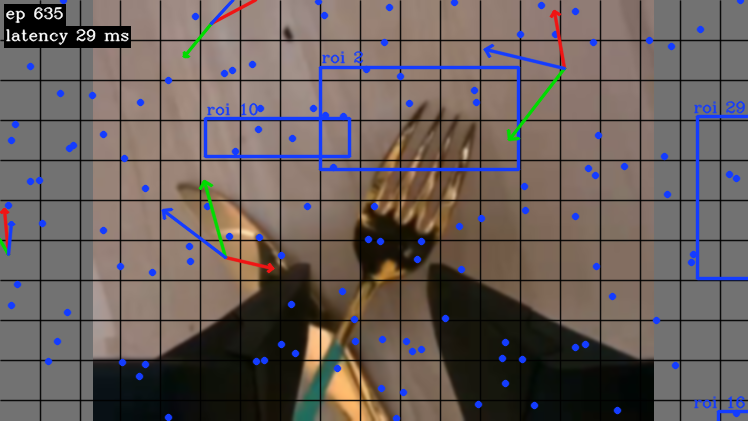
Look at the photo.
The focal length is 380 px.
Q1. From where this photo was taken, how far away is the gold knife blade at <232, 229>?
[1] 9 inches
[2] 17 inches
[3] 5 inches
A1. [3] 5 inches

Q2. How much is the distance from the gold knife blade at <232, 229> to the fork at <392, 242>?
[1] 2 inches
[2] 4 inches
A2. [1] 2 inches

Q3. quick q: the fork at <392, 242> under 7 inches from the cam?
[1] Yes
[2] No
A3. [1] Yes

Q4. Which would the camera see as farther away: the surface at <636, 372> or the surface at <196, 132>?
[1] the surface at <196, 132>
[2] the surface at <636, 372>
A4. [1] the surface at <196, 132>

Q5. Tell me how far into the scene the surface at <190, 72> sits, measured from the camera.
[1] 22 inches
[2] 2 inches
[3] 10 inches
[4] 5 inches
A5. [4] 5 inches

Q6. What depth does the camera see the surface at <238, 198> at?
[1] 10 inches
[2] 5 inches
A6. [2] 5 inches

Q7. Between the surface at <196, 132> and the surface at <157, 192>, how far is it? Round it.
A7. 1 inch.

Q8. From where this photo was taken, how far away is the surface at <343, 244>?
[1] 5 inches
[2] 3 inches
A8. [1] 5 inches

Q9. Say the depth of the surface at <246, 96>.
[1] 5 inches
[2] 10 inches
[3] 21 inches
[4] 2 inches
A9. [1] 5 inches

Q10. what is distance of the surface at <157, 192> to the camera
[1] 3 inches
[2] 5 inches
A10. [2] 5 inches

